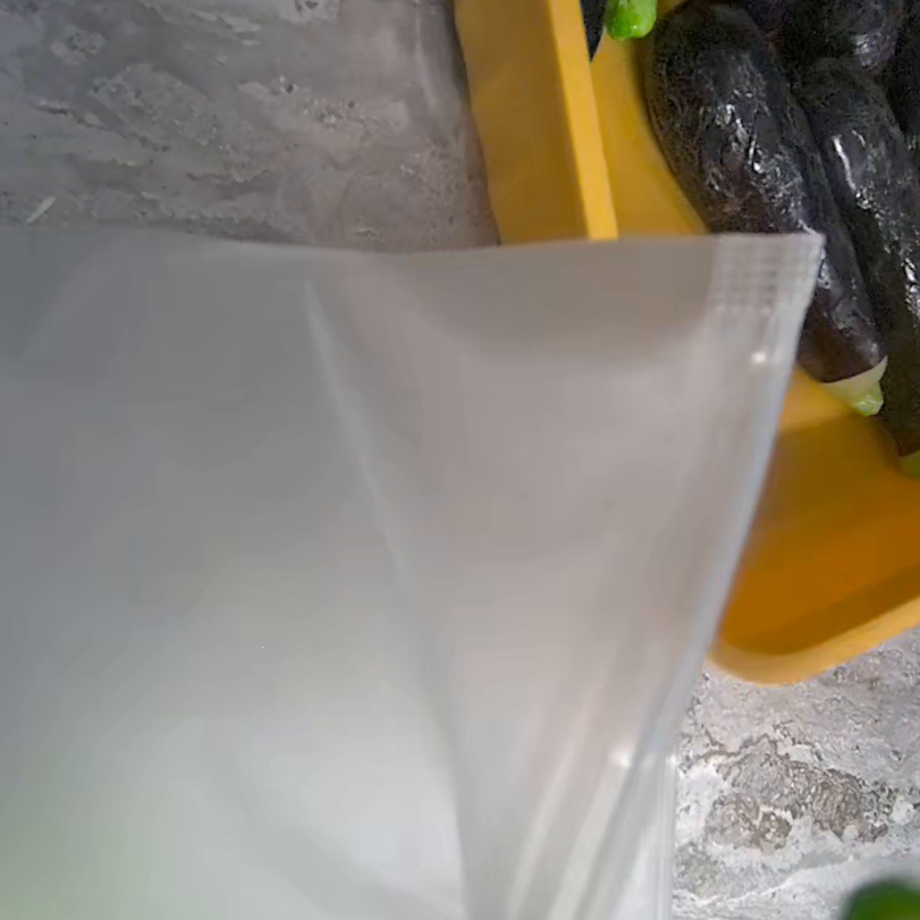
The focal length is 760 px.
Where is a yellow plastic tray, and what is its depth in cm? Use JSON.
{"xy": [564, 141], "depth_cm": 17.1}
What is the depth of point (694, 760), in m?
0.29
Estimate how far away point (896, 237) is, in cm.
27.7
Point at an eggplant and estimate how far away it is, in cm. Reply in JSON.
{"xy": [729, 127], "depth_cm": 23.8}
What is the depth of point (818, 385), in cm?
30.6
